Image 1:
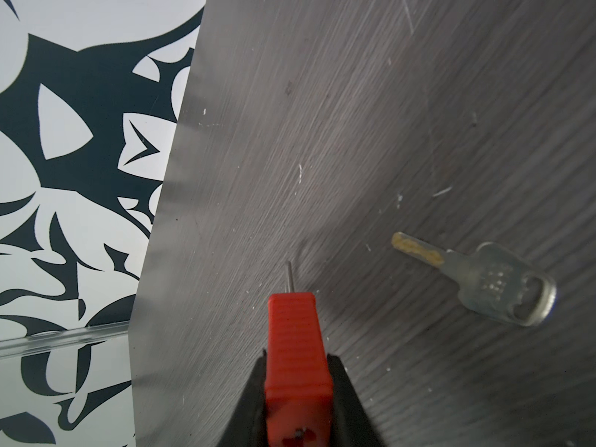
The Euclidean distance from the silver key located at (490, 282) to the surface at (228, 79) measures 10.9 inches.
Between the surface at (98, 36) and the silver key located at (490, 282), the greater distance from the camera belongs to the surface at (98, 36).
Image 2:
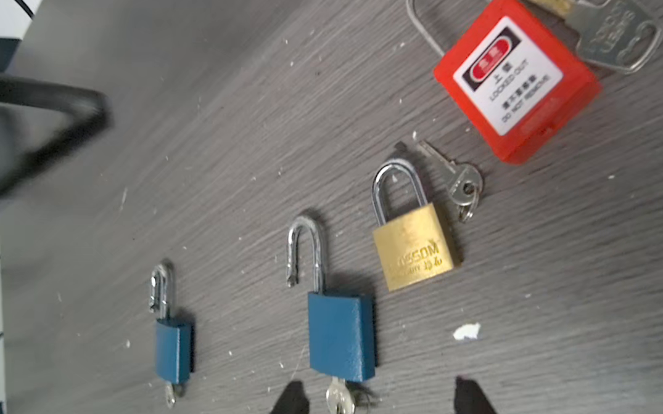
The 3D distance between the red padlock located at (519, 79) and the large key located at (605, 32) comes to 1.4 inches.
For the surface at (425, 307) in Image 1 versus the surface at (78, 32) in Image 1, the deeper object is the surface at (78, 32) in Image 1.
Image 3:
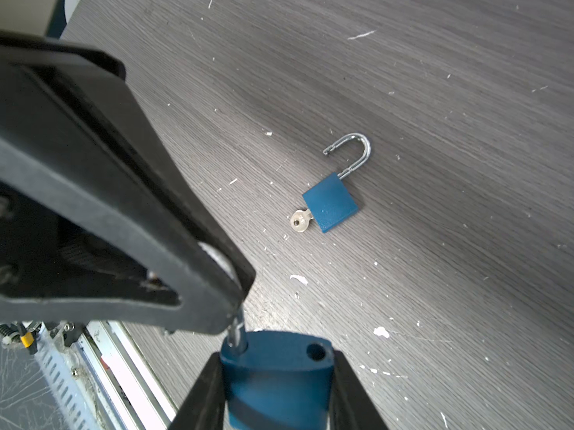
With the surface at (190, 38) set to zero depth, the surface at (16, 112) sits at -10.1 inches.
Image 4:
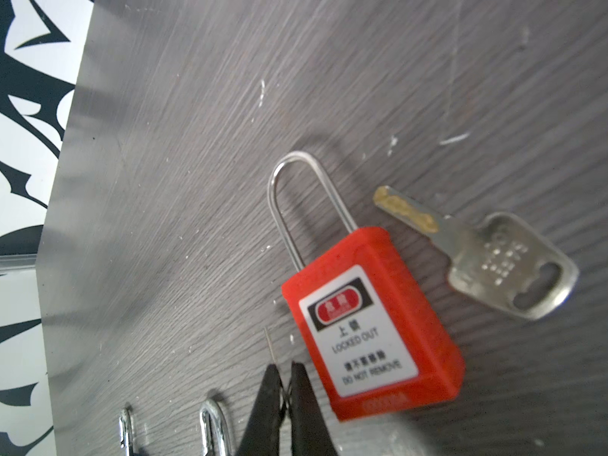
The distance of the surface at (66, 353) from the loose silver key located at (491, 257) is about 23.7 inches.
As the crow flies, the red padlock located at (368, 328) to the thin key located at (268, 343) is 2.7 inches.
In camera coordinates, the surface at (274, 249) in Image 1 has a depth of 7.4 inches.
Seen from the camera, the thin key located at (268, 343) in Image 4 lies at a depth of 4.9 inches.
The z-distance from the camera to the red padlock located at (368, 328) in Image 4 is 2.9 inches.
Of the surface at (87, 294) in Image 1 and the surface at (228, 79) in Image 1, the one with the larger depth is the surface at (87, 294) in Image 1.
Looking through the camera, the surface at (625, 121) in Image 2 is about 5.0 inches away.
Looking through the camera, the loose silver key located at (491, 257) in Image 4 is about 2.9 inches away.
